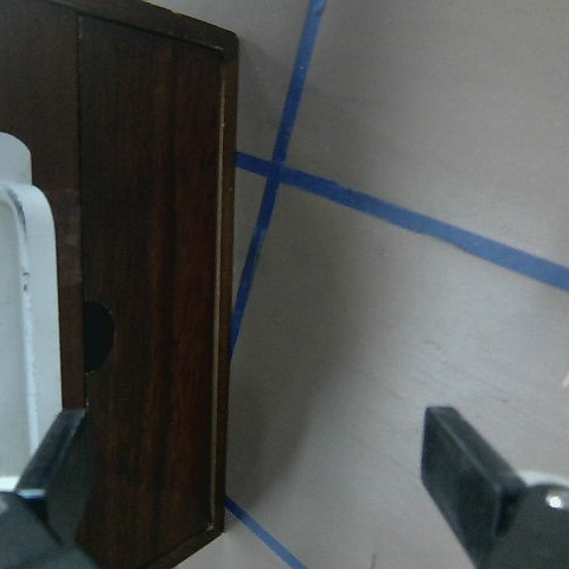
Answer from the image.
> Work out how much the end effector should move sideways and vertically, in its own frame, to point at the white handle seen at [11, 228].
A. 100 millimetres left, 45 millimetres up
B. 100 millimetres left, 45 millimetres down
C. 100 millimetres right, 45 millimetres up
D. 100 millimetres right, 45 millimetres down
A. 100 millimetres left, 45 millimetres up
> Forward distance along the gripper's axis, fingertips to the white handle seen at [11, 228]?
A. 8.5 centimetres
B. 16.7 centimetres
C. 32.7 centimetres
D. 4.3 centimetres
A. 8.5 centimetres
